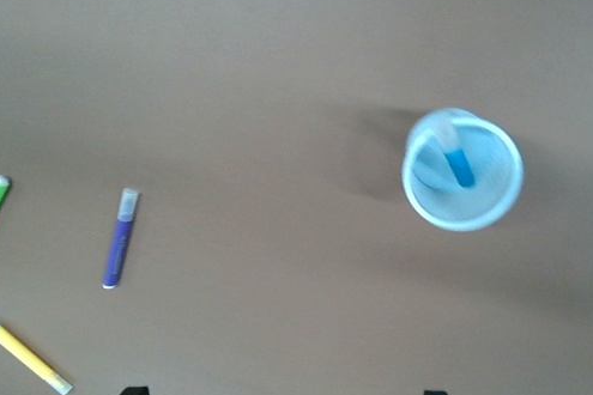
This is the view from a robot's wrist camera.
How wide is the blue cup, so I know how far to open the claw?
[a] 24.4 centimeters
[b] 9.6 centimeters
[c] 15.3 centimeters
[d] 6.0 centimeters
b
Taking depth into account, what's the distance between the blue marker near x=122, y=228 and the blue cup near x=464, y=165?
[a] 37.4 centimeters
[b] 19.4 centimeters
a
Between the blue cup and the blue marker near x=122, y=228, which is nearer the lens?
[a] the blue marker
[b] the blue cup
b
